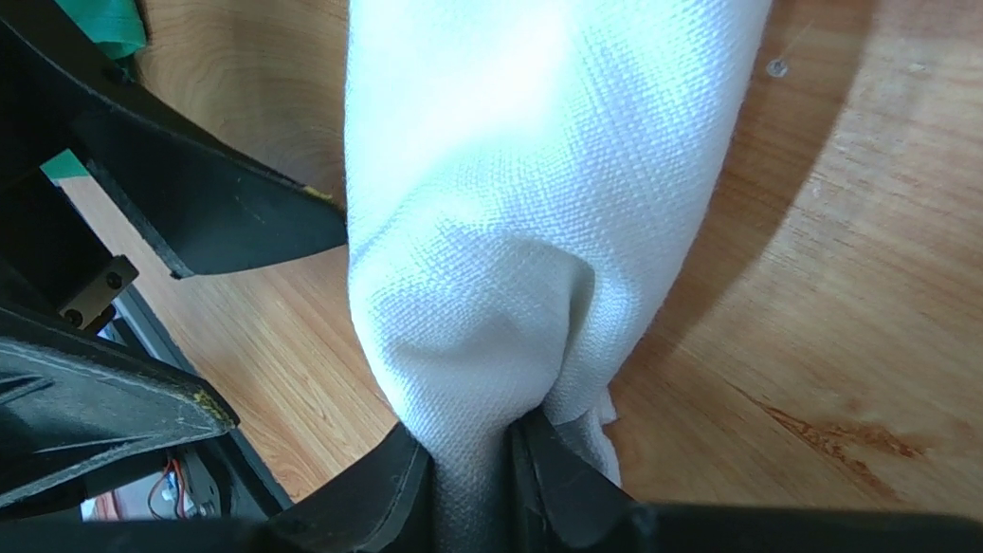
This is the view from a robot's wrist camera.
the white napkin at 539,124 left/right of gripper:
right
